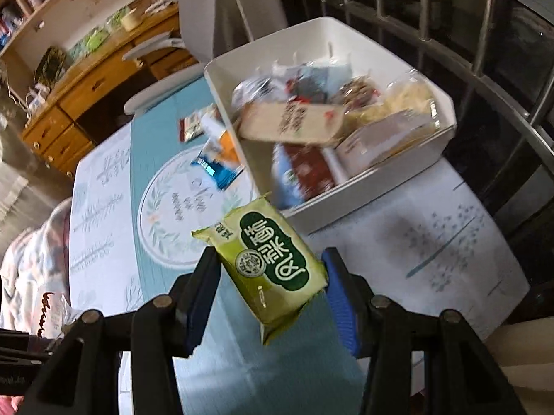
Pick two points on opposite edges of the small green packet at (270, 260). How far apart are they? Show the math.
True size ≈ 3.8 cm
Endpoints: (235, 284), (302, 240)
Size in pixels = sqrt((302 - 235)^2 + (284 - 240)^2) = 80 px
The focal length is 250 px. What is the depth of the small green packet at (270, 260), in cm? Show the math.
Distance = focal length * true size / size in pixels = 250 * 3.8 / 80 = 11.9 cm
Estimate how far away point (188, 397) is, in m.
0.217
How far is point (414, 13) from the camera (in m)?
0.321
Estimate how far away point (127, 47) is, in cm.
86.1
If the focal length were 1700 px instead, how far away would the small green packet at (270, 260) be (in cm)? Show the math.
Distance = focal length * true size / size in pixels = 1700 * 3.8 / 80 = 80.8 cm
